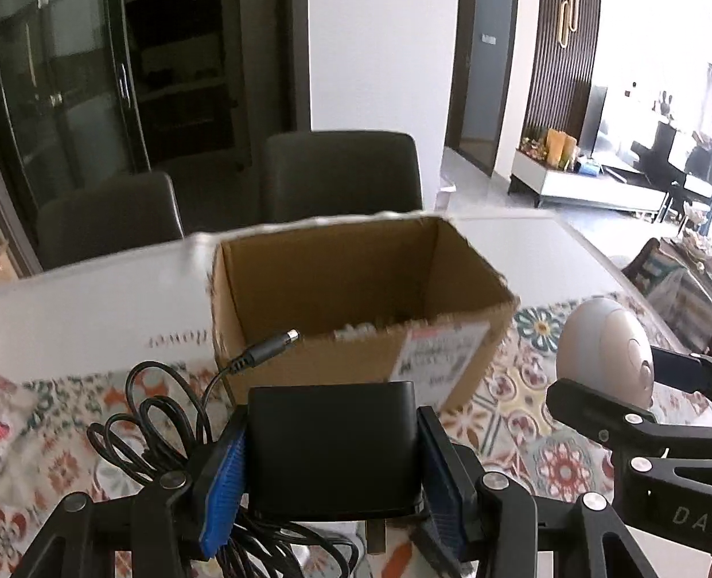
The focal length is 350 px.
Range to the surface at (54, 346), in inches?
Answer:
15.4in.
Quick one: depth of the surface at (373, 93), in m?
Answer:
1.287m.
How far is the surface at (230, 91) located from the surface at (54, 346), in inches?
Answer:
54.2in.
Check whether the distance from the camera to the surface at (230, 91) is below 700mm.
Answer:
Nope.
